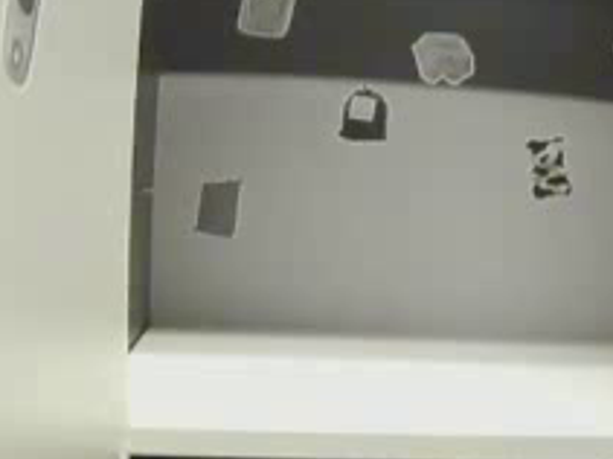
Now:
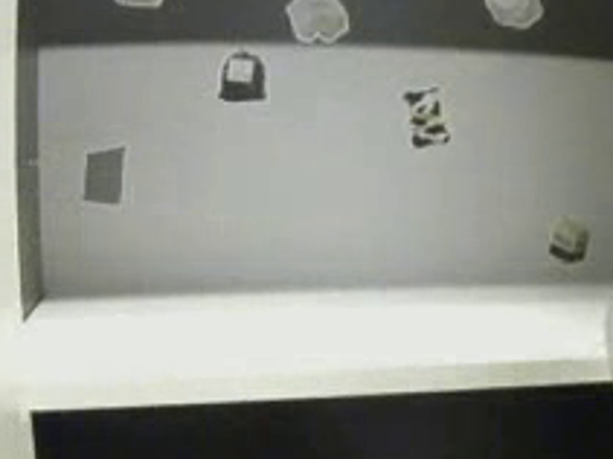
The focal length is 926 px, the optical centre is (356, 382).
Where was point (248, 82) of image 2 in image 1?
[369, 121]
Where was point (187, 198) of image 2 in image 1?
[301, 237]
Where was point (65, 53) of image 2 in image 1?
[185, 81]
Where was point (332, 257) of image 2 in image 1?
[445, 303]
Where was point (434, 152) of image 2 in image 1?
[555, 204]
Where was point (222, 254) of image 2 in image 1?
[334, 294]
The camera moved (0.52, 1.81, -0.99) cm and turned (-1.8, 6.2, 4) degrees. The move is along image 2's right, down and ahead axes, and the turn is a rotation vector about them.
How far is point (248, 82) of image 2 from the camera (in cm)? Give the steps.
Match in image 1: (369, 121)
Lens distortion: too large to triangulate
Depth by eye ≈ 63.8 cm
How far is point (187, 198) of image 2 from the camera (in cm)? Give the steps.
Match in image 1: (301, 237)
Lens distortion: too large to triangulate
Depth by eye ≈ 64.8 cm
